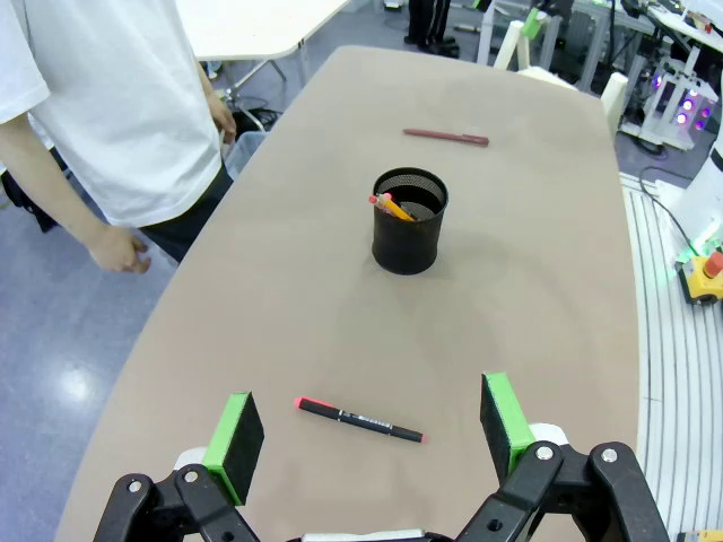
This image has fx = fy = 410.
the black pen @ <359, 419> depth value	39.3cm
the point at <60, 45> distance to camera	34.8cm
measured depth of the point at <469, 341>	44.7cm
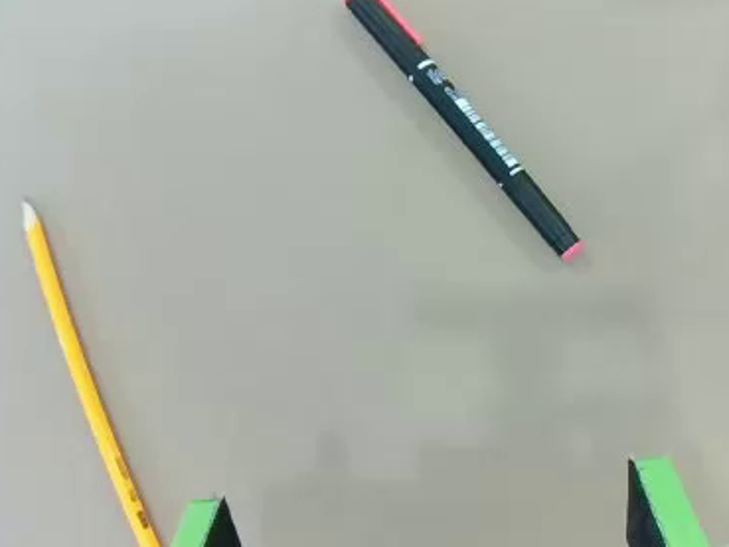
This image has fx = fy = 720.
the pencil @ <81, 378> depth value	27.8cm
the point at <30, 425> distance to camera	28.8cm
measured depth of the point at <240, 417>	26.5cm
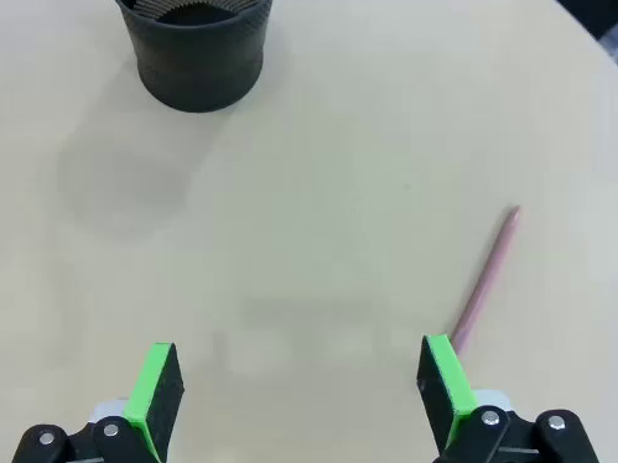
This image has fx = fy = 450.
the pink pen @ <484, 279> depth value	28.5cm
the point at <611, 155> distance to camera	33.0cm
measured depth of the point at <439, 402>	11.4cm
